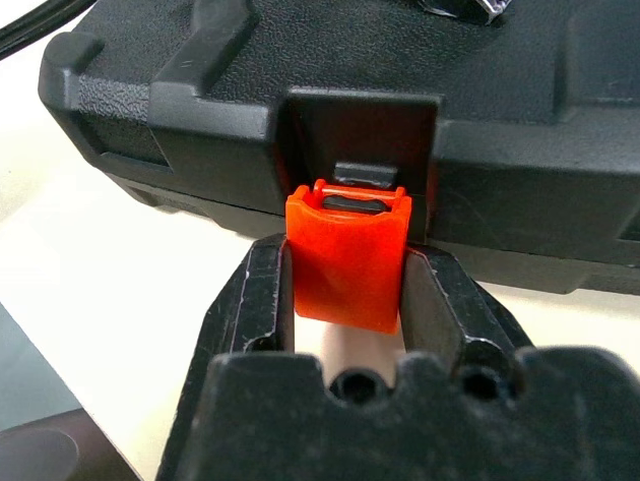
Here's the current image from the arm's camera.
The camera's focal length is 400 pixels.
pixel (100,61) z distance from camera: 121mm.
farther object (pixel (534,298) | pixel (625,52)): Pixel (534,298).
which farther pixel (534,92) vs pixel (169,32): Pixel (169,32).
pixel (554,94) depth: 79mm.
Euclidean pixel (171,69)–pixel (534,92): 88mm.
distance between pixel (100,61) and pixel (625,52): 135mm.
